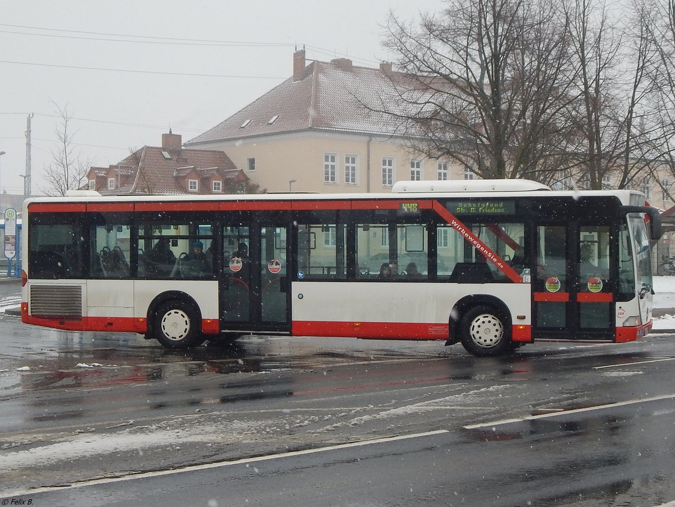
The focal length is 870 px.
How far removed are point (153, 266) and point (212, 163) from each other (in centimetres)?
5271

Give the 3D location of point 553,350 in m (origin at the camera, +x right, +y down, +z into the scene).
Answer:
(4.19, 1.87, 16.94)

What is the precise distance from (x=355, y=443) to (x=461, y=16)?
21.6 meters

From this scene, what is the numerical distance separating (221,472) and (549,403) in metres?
4.74

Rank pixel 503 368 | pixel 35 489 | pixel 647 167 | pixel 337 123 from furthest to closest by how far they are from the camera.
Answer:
pixel 337 123 → pixel 647 167 → pixel 503 368 → pixel 35 489

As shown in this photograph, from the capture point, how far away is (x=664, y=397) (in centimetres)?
1073

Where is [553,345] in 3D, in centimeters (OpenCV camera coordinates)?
(447, 189, 1809)

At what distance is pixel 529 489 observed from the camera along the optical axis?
6.54 m

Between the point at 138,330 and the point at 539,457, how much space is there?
10.6 metres

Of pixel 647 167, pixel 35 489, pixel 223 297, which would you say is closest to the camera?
pixel 35 489

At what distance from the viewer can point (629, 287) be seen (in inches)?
573

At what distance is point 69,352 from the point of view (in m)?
16.5

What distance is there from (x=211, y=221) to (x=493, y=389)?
7.05m

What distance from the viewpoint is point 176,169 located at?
67375mm

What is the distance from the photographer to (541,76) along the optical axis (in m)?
27.0

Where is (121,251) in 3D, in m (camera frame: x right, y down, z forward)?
(-4.16, -0.04, 16.81)

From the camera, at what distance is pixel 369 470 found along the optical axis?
7.14 metres

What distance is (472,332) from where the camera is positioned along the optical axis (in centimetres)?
1508

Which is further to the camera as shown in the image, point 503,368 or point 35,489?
point 503,368

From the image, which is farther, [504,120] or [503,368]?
[504,120]

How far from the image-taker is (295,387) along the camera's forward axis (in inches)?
464

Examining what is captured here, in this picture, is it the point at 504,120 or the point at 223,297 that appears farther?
the point at 504,120

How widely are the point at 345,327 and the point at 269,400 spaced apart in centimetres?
505
